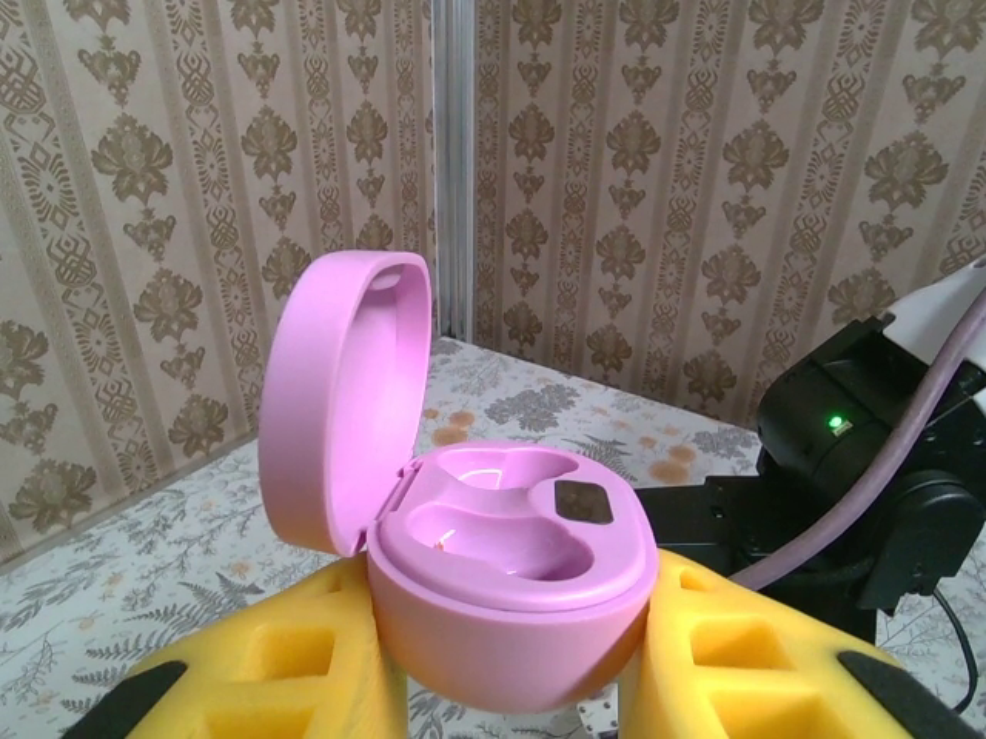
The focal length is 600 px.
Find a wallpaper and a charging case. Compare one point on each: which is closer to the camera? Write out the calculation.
Wallpaper: at (196, 147), depth ≈ 55.8 cm
Charging case: at (512, 553), depth ≈ 8.2 cm
Compare the depths: 8.2 < 55.8
Closer to the camera: charging case
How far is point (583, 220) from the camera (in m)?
0.787
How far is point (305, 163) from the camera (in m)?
0.665
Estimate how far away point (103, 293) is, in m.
0.525
